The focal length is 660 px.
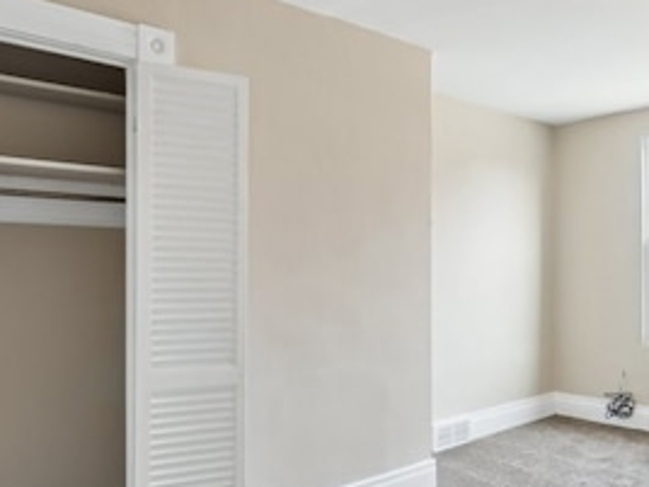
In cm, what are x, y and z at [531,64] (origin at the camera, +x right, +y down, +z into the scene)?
(126, -107, 384)

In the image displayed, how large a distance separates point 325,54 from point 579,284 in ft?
10.0

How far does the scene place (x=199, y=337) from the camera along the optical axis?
2.63m

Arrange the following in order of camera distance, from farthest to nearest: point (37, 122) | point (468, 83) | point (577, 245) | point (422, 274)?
1. point (577, 245)
2. point (468, 83)
3. point (422, 274)
4. point (37, 122)

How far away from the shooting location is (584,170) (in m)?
5.12

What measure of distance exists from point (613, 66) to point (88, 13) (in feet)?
9.44

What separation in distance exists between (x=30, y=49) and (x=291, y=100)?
105 centimetres

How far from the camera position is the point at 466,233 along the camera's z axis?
4.72 m

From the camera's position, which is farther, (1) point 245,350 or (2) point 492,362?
(2) point 492,362

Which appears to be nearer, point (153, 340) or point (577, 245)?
point (153, 340)

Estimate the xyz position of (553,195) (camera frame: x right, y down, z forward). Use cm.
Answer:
(195, -40, 532)

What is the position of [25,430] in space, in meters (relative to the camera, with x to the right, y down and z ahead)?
(-1.20, 0.77, 2.89)

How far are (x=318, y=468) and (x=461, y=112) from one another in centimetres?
278

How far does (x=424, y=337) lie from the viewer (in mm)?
3621

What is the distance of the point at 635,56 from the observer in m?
3.61

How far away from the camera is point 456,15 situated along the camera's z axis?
126 inches

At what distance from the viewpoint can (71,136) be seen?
3037 mm

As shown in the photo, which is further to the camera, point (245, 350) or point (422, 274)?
point (422, 274)

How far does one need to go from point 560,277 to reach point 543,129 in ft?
4.06

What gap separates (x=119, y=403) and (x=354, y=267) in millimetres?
1244

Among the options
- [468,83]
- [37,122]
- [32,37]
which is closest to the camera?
[32,37]

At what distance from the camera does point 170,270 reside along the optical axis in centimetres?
259

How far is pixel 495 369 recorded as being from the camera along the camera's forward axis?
192 inches
